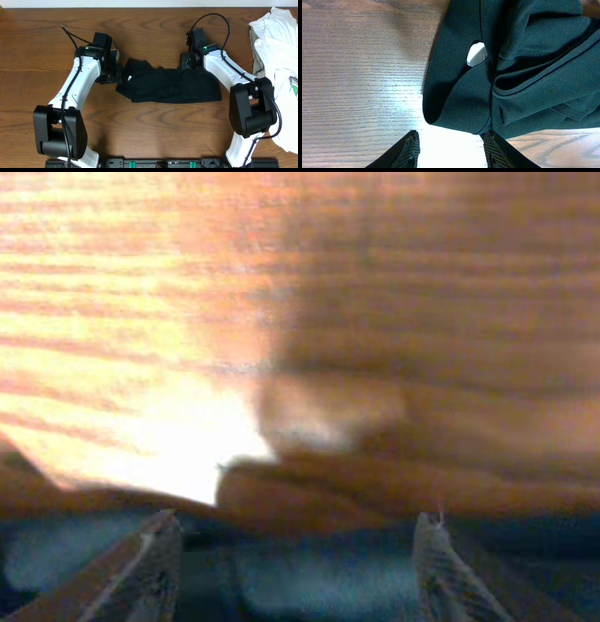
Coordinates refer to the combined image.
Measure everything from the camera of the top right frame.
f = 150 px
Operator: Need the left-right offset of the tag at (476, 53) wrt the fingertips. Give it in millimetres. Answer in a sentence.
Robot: Laterally, the tag at (476, 53) lies away from the gripper tips by 27 millimetres to the right.
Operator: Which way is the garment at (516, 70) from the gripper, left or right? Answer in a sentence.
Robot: Relative to the end effector, the garment at (516, 70) falls on the right.
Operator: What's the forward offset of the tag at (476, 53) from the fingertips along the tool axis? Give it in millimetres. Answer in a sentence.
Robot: Moving straight along its axis, the tool tip reaches the level of the tag at (476, 53) after 93 millimetres.
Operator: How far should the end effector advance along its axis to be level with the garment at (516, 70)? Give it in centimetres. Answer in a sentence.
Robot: The forward offset of the garment at (516, 70) from the gripper's fingertips along the tool axis is 7.2 centimetres.
